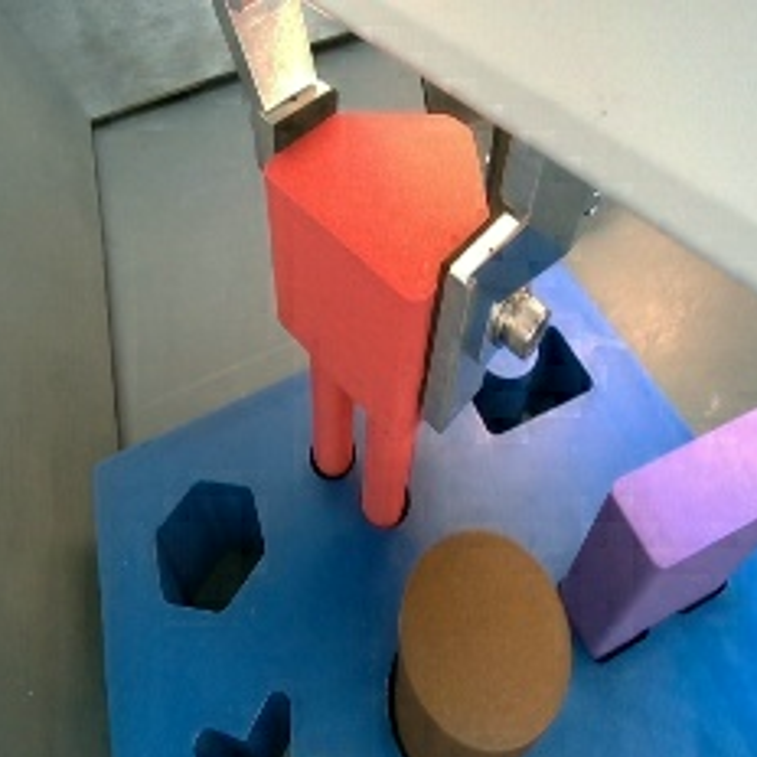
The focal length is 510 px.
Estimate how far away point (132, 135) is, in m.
0.429
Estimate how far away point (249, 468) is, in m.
0.209
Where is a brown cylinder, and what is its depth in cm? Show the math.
Pixel: (484, 667)
Endpoints: (399, 657), (567, 675)
Size in the image = sqrt((567 - 399)^2 + (675 - 657)^2) = 169 px
Physical size: about 3.9 cm
Depth = focal length * physical size / size in the image = 510 * 3.9 / 169 = 11.8 cm
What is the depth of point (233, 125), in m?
0.425
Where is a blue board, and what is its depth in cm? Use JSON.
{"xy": [667, 735], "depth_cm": 15.4}
